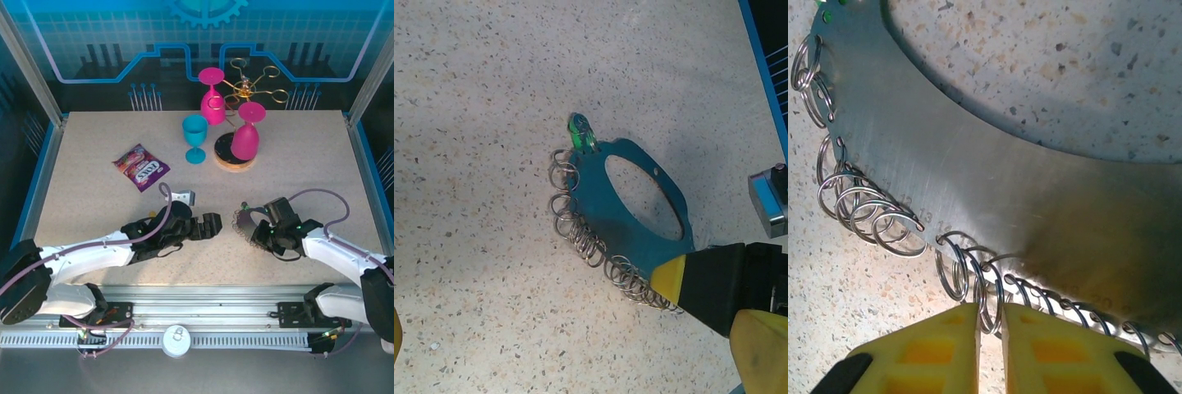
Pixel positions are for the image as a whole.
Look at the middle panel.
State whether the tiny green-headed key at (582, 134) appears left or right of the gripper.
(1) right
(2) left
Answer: (1)
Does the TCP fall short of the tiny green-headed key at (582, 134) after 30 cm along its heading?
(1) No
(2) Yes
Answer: (1)
